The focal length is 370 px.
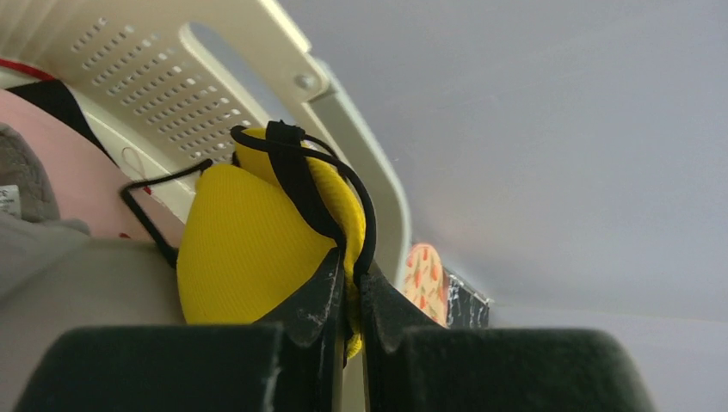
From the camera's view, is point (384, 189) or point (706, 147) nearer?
point (384, 189)

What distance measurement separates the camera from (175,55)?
204 mm

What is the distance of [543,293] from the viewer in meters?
0.87

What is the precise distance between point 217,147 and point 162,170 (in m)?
0.07

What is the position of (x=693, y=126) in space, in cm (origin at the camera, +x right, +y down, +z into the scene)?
(30.6, -7.4, 34.7)

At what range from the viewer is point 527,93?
13.50 inches

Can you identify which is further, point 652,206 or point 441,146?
point 652,206

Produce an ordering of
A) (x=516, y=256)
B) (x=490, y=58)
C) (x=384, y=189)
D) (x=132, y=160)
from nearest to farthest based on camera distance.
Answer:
(x=384, y=189) < (x=132, y=160) < (x=490, y=58) < (x=516, y=256)

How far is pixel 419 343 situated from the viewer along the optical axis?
3.2 cm

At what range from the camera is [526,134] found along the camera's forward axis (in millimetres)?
394

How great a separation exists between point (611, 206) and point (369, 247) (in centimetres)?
49.1

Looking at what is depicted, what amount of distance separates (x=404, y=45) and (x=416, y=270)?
36.3 centimetres

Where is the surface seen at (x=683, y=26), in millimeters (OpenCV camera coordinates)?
(225, -127, 264)

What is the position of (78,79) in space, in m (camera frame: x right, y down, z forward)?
(-0.188, -0.084, 0.240)

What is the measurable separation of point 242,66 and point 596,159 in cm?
38.4

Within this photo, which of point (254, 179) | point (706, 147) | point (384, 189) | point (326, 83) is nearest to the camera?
point (254, 179)

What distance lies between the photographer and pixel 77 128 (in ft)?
0.78

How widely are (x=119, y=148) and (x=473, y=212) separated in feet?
1.52

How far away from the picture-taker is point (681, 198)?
1.487ft

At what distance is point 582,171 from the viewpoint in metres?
0.44

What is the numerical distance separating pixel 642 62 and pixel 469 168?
20.5 centimetres

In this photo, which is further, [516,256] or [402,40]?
[516,256]

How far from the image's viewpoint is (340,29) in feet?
1.02
